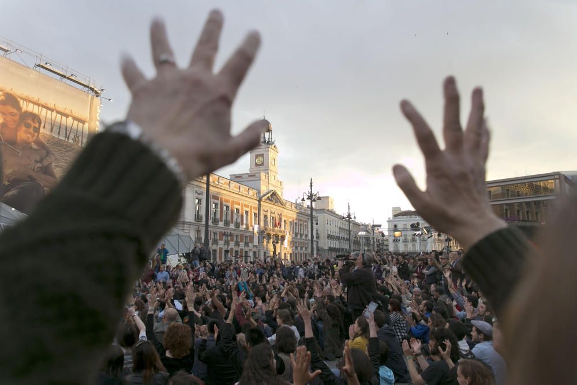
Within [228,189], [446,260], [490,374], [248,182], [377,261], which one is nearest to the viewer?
[490,374]

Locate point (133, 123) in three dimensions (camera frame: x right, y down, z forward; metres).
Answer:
(-0.34, -0.15, 0.90)

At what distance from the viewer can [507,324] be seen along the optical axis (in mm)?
732

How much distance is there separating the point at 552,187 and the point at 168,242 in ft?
68.0

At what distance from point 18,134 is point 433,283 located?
2782 centimetres

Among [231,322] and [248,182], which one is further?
[248,182]

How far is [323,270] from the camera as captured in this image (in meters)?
24.5

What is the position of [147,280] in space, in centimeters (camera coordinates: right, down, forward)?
(-494, 307, 1457)

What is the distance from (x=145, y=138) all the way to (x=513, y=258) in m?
1.04

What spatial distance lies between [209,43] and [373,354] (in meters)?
4.53

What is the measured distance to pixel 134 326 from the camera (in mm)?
5309

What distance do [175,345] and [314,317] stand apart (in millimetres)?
4607

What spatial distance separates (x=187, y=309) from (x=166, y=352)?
3217 mm

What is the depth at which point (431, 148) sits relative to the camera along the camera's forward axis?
4.39 feet

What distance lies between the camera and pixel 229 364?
515cm

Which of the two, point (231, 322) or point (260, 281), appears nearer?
point (231, 322)

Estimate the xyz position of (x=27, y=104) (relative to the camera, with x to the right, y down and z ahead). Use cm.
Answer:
(-1832, -621, 2928)

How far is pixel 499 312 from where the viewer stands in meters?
1.16

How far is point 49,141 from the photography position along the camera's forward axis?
99.3 ft

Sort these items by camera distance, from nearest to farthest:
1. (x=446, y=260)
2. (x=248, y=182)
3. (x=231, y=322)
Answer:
(x=231, y=322) → (x=446, y=260) → (x=248, y=182)

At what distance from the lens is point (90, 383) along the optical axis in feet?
2.28

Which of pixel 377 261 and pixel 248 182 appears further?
pixel 248 182

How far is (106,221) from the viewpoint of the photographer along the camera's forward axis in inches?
28.5
